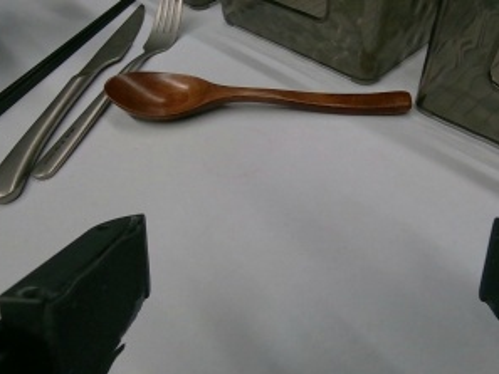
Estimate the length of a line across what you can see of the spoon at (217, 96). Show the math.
Real size ~ 17.6 cm
Edges: (108, 96), (409, 96)
Size in pixels = 409 - 108 = 301 px
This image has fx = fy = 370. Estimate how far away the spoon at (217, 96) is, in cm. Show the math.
Distance = focal length * real size / size in pixels = 370 * 17.6 / 301 = 21.6 cm
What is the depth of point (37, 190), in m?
0.196
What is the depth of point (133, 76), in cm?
22.2
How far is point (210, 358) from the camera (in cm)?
13.4
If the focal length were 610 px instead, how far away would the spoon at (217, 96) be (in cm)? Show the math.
Distance = focal length * real size / size in pixels = 610 * 17.6 / 301 = 35.7 cm
